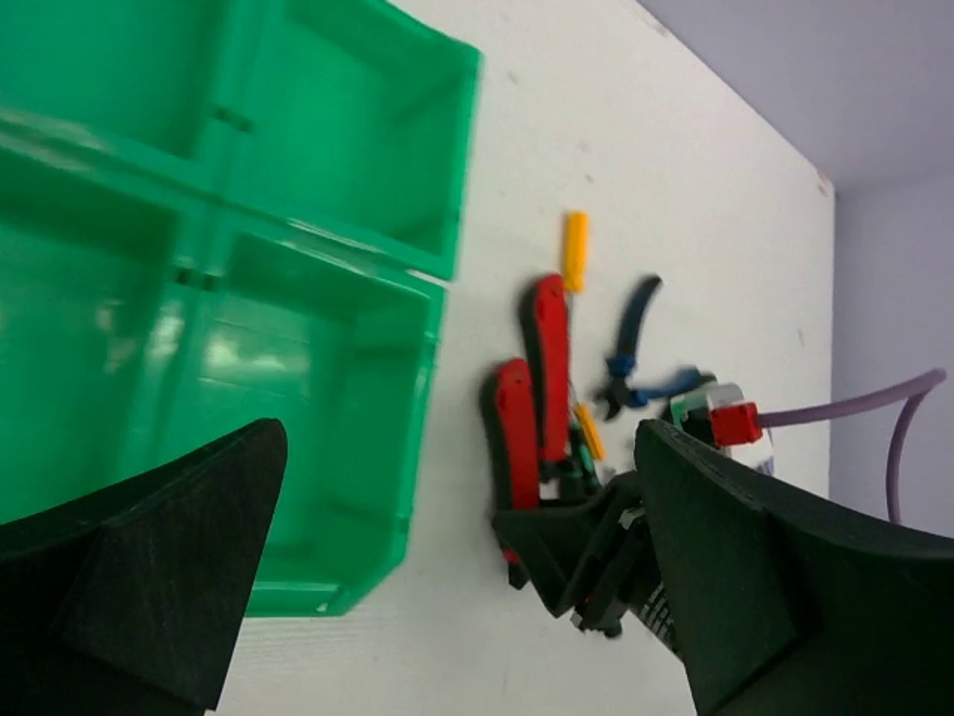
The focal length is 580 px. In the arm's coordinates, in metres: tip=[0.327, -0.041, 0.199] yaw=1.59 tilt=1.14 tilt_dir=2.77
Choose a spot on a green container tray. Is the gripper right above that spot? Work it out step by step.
Green container tray: pixel (170, 319)
Going straight down, the gripper lands at: (228, 430)
Gap right in the image ≈ -0.045 m
Gap up in the image ≈ 0.042 m
Image right, in the arm's axes = (cos(yaw), sin(yaw)) = (cos(1.59), sin(1.59)) = (-0.019, 1.000)
Image up, in the arm's axes = (-sin(yaw), cos(yaw)) = (-1.000, -0.019)
Move = gap right * image right + gap up * image up = -0.045 * (-0.019, 1.000) + 0.042 * (-1.000, -0.019) = (-0.041, -0.046) m
Goal = tip + move = (0.327, -0.041) + (-0.041, -0.046) = (0.286, -0.087) m
Length of the move = sqrt((-0.041)^2 + (-0.046)^2) = 0.062 m
Lined up (within 0.02 m)? 0.062 >= 0.02, so no
